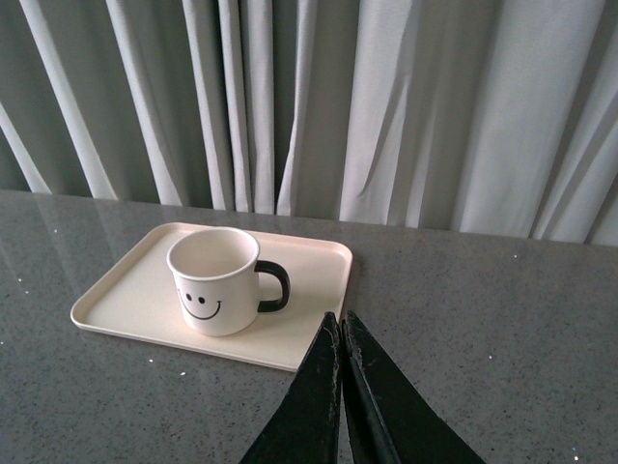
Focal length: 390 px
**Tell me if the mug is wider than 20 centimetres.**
No

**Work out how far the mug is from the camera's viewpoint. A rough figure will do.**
45 centimetres

